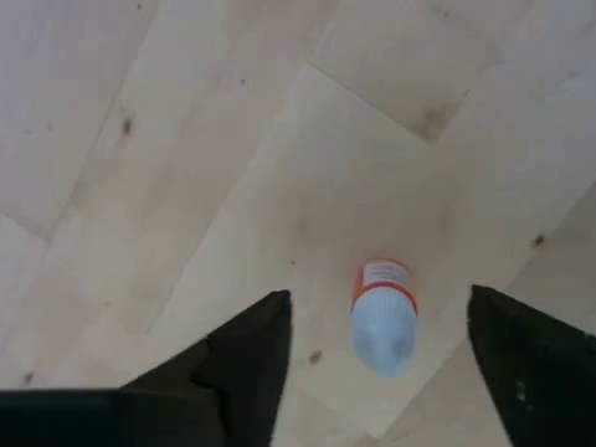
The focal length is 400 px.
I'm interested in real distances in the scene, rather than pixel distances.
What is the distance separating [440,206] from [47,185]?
0.132 metres

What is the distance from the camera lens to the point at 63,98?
0.452 feet

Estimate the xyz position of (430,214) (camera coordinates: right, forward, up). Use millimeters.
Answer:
(41, 121, 3)

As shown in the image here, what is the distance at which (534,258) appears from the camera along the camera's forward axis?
117 millimetres

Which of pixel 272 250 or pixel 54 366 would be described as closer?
pixel 272 250

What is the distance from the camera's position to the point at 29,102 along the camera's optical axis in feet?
0.461

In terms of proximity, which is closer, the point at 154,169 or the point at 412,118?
the point at 412,118

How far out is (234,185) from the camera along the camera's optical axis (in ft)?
0.434

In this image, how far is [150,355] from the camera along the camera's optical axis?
0.505ft

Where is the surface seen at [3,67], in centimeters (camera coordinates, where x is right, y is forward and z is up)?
(-9.4, 14.0, 5.0)

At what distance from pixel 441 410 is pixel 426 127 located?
9.7cm

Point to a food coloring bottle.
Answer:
(383,332)

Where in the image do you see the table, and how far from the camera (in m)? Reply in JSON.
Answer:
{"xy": [127, 149], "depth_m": 0.137}

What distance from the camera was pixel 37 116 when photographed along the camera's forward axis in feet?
0.463

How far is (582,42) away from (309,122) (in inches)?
3.12

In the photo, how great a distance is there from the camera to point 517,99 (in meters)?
0.109

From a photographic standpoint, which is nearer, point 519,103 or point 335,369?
point 519,103

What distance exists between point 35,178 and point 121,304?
5.2cm

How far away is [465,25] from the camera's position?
4.25 inches
